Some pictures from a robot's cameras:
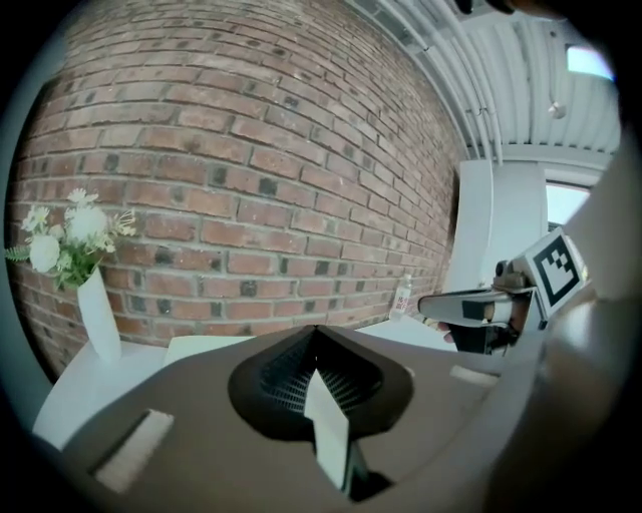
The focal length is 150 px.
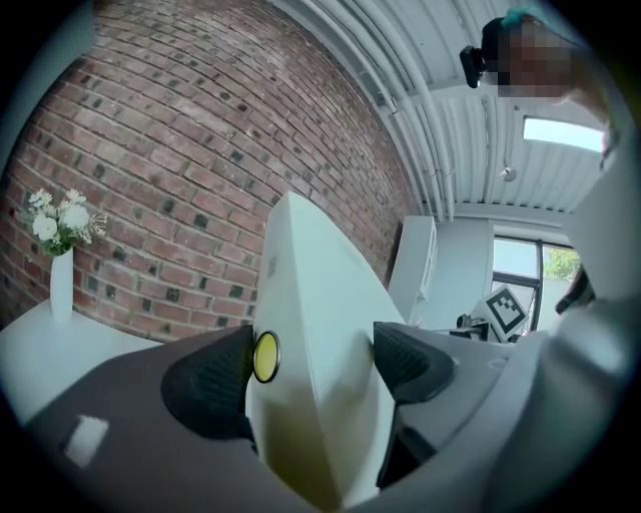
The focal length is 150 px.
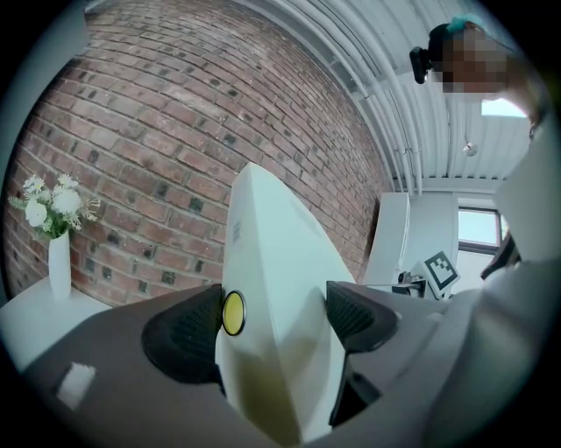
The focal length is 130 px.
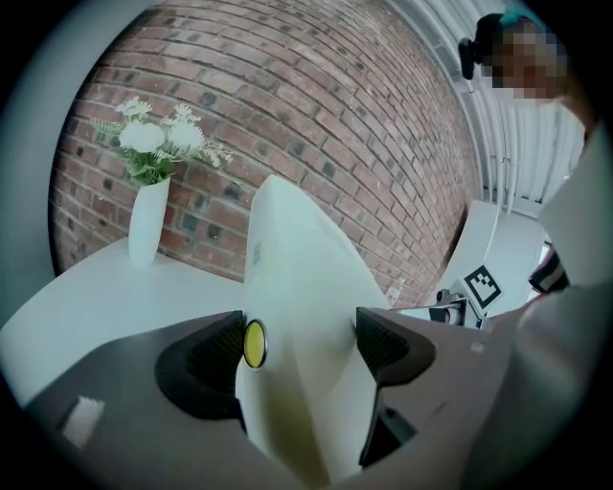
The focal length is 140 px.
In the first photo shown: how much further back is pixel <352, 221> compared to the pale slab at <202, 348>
196 mm
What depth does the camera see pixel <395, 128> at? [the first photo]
481 mm
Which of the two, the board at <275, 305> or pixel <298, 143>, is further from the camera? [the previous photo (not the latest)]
pixel <298, 143>
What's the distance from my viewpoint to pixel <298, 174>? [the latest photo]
361 mm
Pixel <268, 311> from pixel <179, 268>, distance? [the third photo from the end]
454 mm
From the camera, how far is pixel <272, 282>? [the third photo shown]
72 mm
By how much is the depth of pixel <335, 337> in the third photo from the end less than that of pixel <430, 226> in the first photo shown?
693 mm
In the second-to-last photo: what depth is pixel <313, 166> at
605 mm
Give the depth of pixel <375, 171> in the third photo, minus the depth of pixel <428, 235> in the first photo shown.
385 mm
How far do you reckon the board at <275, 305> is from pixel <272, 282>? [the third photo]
13 mm
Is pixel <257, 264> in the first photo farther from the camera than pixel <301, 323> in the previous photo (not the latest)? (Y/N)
Y
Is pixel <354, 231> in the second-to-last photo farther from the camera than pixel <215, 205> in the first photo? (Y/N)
Y
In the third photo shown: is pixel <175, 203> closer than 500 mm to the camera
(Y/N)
Y
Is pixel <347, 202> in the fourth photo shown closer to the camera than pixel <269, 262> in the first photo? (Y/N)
N
